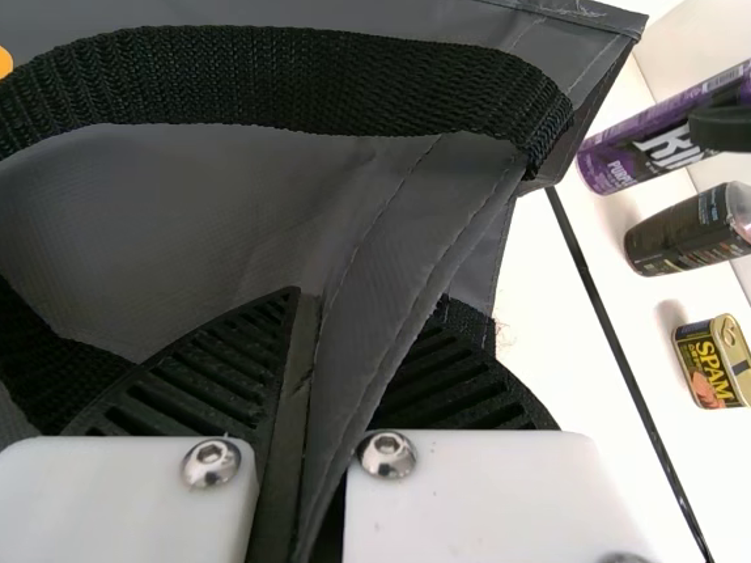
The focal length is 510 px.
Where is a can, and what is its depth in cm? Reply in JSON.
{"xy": [722, 376], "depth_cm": 53.5}
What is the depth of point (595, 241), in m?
0.571
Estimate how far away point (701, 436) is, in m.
0.556
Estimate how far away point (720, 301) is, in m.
0.657
